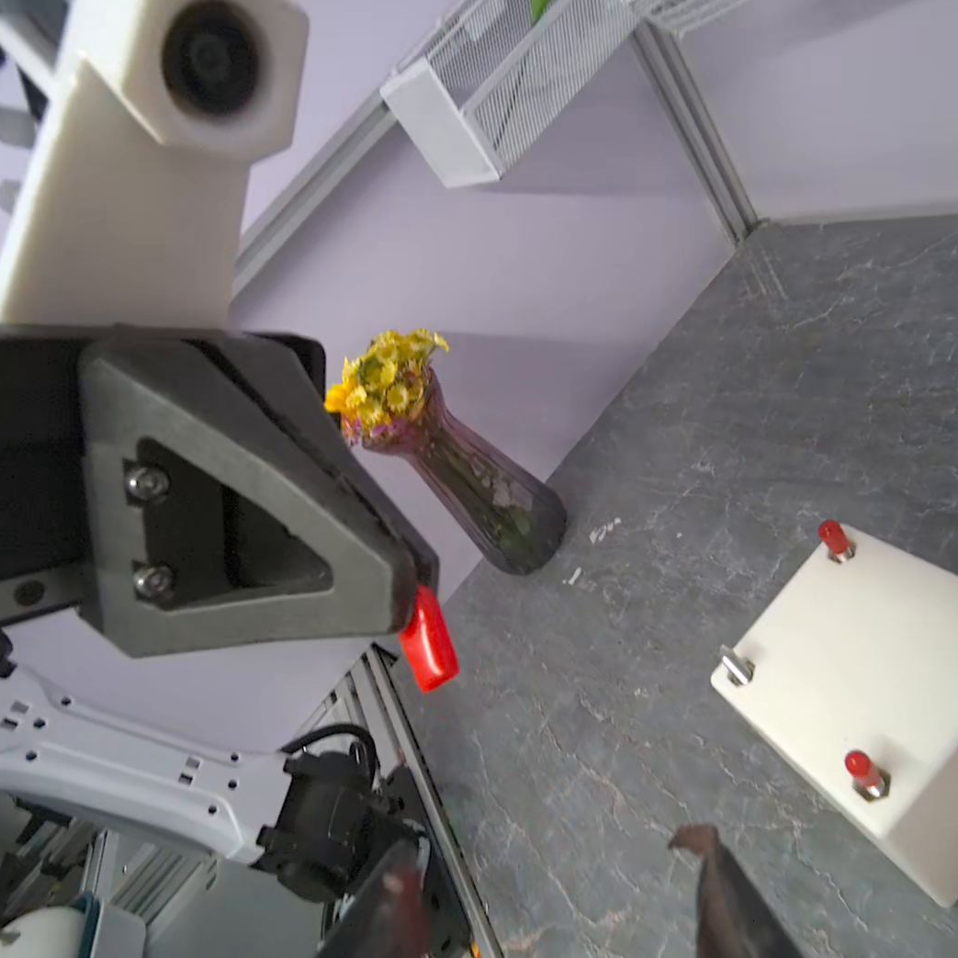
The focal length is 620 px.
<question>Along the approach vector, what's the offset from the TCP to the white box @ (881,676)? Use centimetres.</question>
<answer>Roughly 15.9cm.</answer>
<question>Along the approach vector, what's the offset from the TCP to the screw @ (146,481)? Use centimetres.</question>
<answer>Roughly 4.7cm.</answer>
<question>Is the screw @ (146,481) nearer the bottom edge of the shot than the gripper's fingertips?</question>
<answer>No.</answer>
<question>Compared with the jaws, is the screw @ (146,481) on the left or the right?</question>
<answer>Left.</answer>
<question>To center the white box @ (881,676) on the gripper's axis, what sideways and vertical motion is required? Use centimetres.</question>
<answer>Right by 14.4cm, down by 8.8cm.</answer>
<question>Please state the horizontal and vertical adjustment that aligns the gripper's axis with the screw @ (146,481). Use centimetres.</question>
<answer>Left by 7.9cm, up by 4.3cm.</answer>
